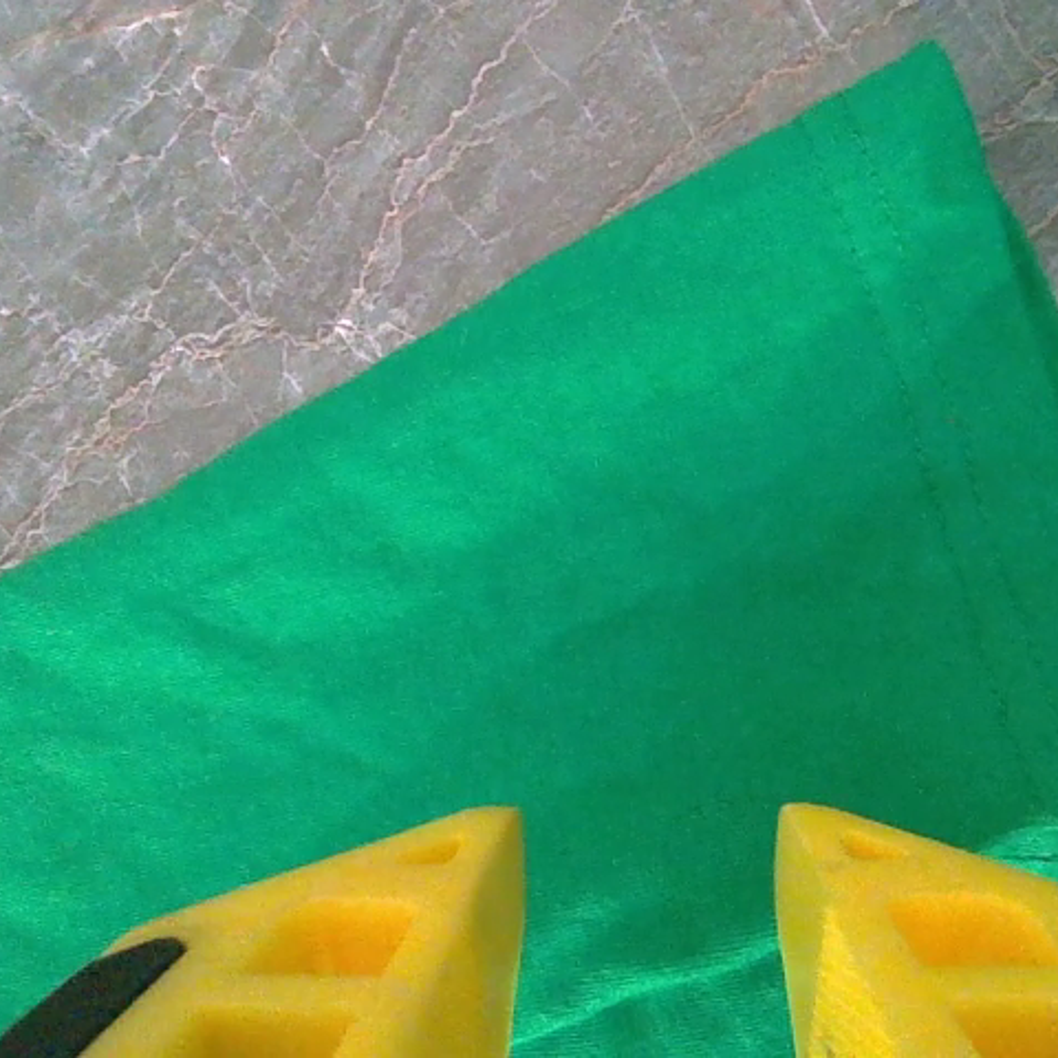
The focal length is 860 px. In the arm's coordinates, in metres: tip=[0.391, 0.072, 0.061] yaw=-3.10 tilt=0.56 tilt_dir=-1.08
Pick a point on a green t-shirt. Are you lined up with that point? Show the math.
Green t-shirt: pixel (660, 554)
Going straight down, the gripper lands at: (718, 763)
Error right in the image ~ -0.010 m
Error up in the image ~ 0.031 m
Image right, in the arm's axes = (cos(yaw), sin(yaw)) = (cos(-3.10), sin(-3.10)) = (-0.999, -0.042)
Image up, in the arm's axes = (-sin(yaw), cos(yaw)) = (0.042, -0.999)
Move = error right * image right + error up * image up = -0.010 * (-0.999, -0.042) + 0.031 * (0.042, -0.999) = (0.011, -0.031) m
New position = tip + move = (0.391, 0.072) + (0.011, -0.031) = (0.402, 0.041) m
Length of the move = sqrt(0.011**2 + (-0.031)**2) = 0.033 m
Lined up (within 0.02 m)? 0.033 >= 0.02, so no
